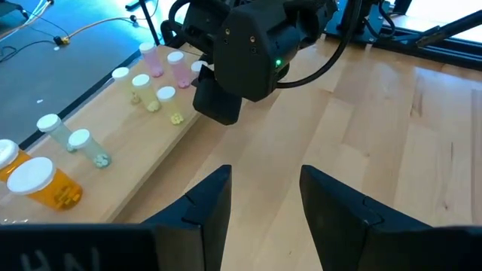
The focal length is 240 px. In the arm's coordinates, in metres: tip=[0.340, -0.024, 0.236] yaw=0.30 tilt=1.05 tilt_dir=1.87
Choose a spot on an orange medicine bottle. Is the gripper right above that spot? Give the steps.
Orange medicine bottle: pixel (13, 156)
Where the gripper would land: below the picture
Error right in the picture ≈ -0.292 m
Error up in the picture ≈ 0.116 m
Picture right, in the arm's axes = (cos(yaw), sin(yaw)) = (cos(0.30), sin(0.30)) = (0.955, 0.296)
Picture up, in the arm's axes = (-sin(yaw), cos(yaw)) = (-0.296, 0.955)
Move = error right × picture right + error up × picture up = -0.292 × (0.955, 0.296) + 0.116 × (-0.296, 0.955) = (-0.313, 0.024) m
New position = tip + move = (0.340, -0.024) + (-0.313, 0.024) = (0.027, 0.000) m
Length of the move = √((-0.313)² + 0.024²) = 0.314 m
Lined up (within 0.02 m)? 0.314 ≥ 0.02, so no
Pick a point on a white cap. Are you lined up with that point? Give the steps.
White cap: pixel (31, 177)
Where the gripper would land: below the picture
Error right in the picture ≈ -0.247 m
Error up in the picture ≈ 0.084 m
Picture right, in the arm's axes = (cos(yaw), sin(yaw)) = (cos(0.30), sin(0.30)) = (0.955, 0.296)
Picture up, in the arm's axes = (-sin(yaw), cos(yaw)) = (-0.296, 0.955)
Move = error right × picture right + error up × picture up = -0.247 × (0.955, 0.296) + 0.084 × (-0.296, 0.955) = (-0.261, 0.007) m
New position = tip + move = (0.340, -0.024) + (-0.261, 0.007) = (0.079, -0.017) m
Length of the move = √((-0.261)² + 0.007²) = 0.261 m
Lined up (within 0.02 m)? 0.261 ≥ 0.02, so no
